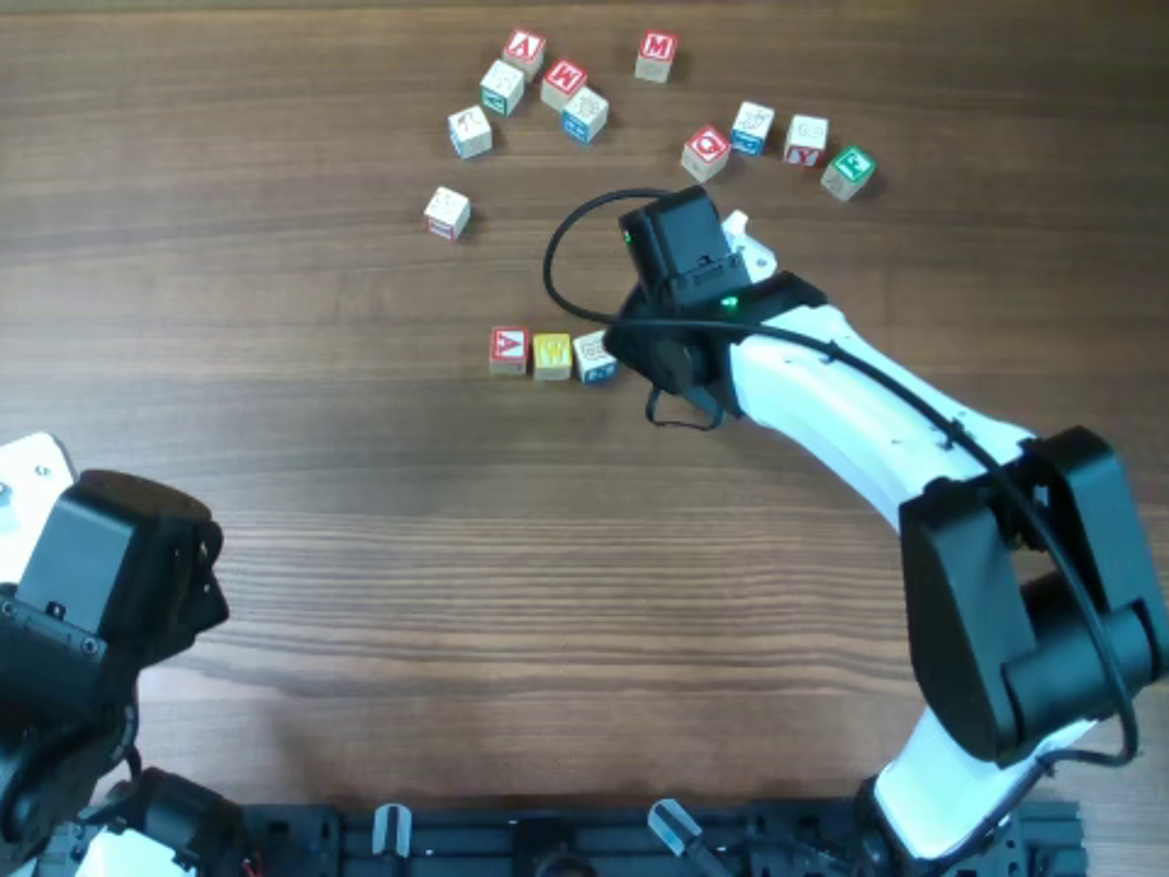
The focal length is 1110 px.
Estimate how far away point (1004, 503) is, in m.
0.486
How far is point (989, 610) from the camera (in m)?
0.456
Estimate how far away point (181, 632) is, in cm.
57.6
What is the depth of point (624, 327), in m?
0.820
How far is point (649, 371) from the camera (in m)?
0.823
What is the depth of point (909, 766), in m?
0.629
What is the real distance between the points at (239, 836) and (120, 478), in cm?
32.6
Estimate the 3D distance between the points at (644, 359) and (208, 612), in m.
0.379
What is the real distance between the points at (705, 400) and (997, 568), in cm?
38.3
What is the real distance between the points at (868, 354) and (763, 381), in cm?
5.8
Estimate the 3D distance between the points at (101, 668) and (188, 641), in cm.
14.3
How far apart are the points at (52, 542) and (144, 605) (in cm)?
4.7
